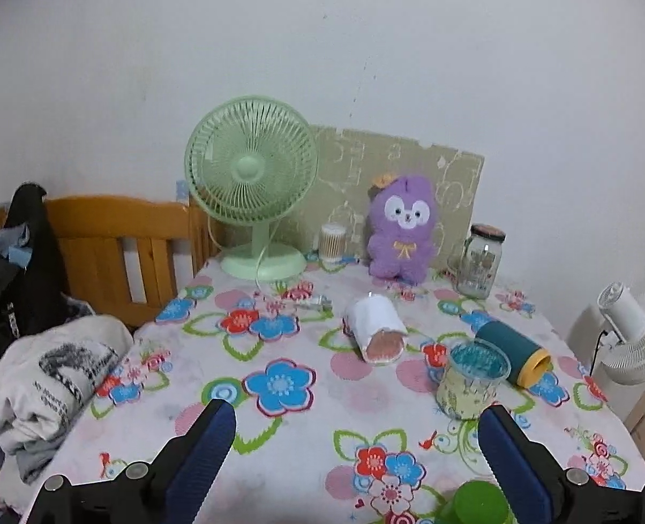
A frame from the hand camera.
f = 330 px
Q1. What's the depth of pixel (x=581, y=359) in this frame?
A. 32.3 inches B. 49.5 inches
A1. A. 32.3 inches

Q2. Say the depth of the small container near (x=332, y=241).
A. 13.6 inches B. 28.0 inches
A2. B. 28.0 inches

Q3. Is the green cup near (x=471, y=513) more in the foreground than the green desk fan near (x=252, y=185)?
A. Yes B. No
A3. A. Yes

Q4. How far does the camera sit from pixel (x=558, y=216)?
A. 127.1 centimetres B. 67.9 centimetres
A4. B. 67.9 centimetres

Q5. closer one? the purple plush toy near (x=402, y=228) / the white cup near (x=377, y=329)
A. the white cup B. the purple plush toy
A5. A. the white cup

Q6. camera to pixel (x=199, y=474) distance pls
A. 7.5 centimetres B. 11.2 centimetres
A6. A. 7.5 centimetres

